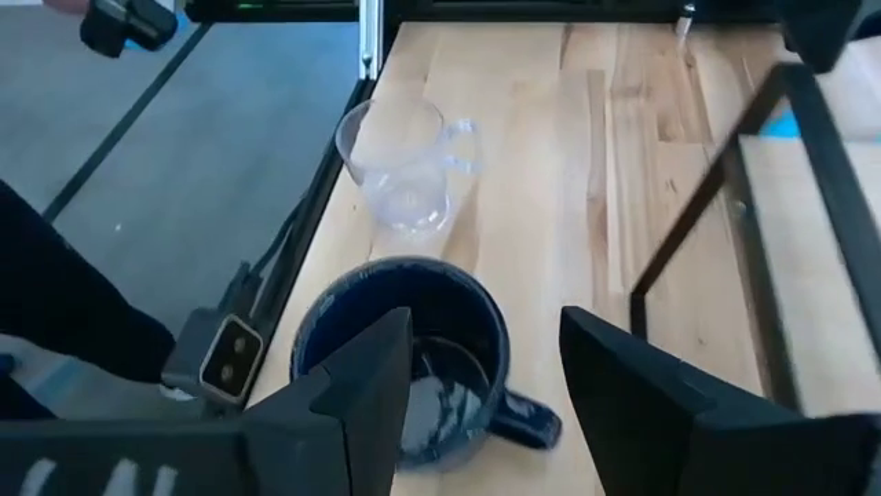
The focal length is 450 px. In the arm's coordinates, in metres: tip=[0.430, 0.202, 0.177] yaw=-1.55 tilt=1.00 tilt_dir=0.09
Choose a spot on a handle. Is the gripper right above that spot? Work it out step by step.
Handle: at (527, 422)
Spot straight below the gripper: (504, 470)
Offset right in the image ≈ 0.012 m
Offset up in the image ≈ 0.010 m
Image right, in the arm's axes = (cos(yaw), sin(yaw)) = (cos(-1.55), sin(-1.55)) = (0.021, -1.000)
Image up, in the arm's axes = (-sin(yaw), cos(yaw)) = (1.000, 0.021)
Move = offset right × image right + offset up × image up = 0.012 × (0.021, -1.000) + 0.010 × (1.000, 0.021) = (0.010, -0.012) m
New position = tip + move = (0.430, 0.202) + (0.010, -0.012) = (0.440, 0.190) m
Length of the move = √(0.010² + (-0.012)²) = 0.016 m
Lined up (within 0.02 m)? 0.016 < 0.02, so yes
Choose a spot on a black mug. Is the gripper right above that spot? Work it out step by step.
Black mug: at (463, 405)
Spot straight below the gripper: (504, 470)
Offset right in the image ≈ -0.022 m
Offset up in the image ≈ 0.034 m
Image right, in the arm's axes = (cos(yaw), sin(yaw)) = (cos(-1.55), sin(-1.55)) = (0.021, -1.000)
Image up, in the arm's axes = (-sin(yaw), cos(yaw)) = (1.000, 0.021)
Move = offset right × image right + offset up × image up = -0.022 × (0.021, -1.000) + 0.034 × (1.000, 0.021) = (0.034, 0.023) m
New position = tip + move = (0.430, 0.202) + (0.034, 0.023) = (0.464, 0.225) m
Length of the move = √(0.034² + 0.023²) = 0.041 m
Lined up (within 0.02 m)? 0.041 ≥ 0.02, so no
